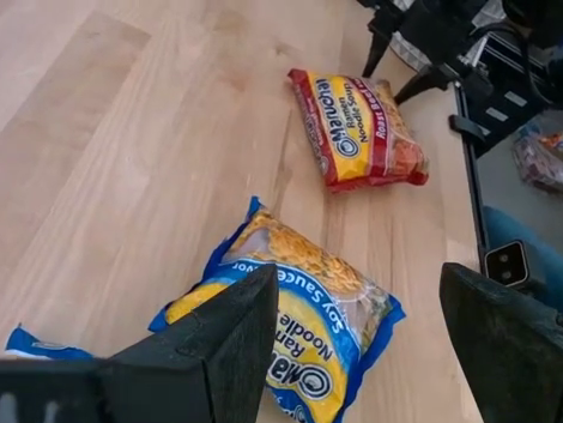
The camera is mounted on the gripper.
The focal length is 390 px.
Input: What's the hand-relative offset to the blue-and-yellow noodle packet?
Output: 0.2 centimetres left / 8.7 centimetres down / 11.5 centimetres forward
